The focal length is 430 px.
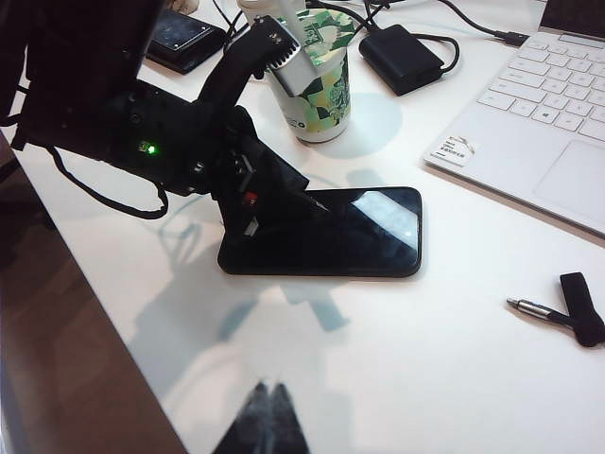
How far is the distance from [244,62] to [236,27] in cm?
39.6

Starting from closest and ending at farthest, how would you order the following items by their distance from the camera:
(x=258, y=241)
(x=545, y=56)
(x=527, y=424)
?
1. (x=527, y=424)
2. (x=258, y=241)
3. (x=545, y=56)

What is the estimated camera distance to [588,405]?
242 mm

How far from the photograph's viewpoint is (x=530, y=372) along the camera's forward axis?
0.850ft

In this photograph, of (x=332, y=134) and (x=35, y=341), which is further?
(x=35, y=341)

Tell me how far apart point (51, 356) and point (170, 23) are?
100.9cm

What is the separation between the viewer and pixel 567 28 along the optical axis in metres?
0.422

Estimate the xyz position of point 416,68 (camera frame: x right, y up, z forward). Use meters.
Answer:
(0.106, 0.153, 0.422)

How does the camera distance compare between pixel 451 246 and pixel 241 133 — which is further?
pixel 451 246

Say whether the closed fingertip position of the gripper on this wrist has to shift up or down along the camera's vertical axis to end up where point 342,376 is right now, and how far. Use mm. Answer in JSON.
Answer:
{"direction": "down", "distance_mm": 62}

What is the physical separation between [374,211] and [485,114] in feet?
0.463

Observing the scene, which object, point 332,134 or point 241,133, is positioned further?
point 332,134

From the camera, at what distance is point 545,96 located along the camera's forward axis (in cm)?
38.1

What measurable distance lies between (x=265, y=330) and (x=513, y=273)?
179mm

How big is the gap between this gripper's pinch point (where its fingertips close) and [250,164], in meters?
0.195

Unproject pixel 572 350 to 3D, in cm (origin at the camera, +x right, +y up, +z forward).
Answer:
(16.0, -7.5, 26.1)

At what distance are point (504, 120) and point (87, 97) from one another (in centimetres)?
32.3

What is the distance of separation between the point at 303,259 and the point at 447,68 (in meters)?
0.252

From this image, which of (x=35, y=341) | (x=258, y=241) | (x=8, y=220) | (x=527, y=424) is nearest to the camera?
(x=527, y=424)

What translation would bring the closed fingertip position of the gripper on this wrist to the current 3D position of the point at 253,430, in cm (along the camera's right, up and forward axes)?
(-0.1, -0.1, -1.6)

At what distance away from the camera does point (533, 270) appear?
296 mm

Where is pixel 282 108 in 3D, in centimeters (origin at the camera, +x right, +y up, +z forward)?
(-2.4, 10.8, 39.7)

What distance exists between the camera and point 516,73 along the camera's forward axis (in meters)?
0.406

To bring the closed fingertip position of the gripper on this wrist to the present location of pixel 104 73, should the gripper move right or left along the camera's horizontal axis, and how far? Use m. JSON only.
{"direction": "left", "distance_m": 0.097}

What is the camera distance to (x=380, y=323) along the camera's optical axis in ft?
0.977

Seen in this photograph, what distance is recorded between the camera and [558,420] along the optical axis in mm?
241

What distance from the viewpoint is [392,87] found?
1.428 feet
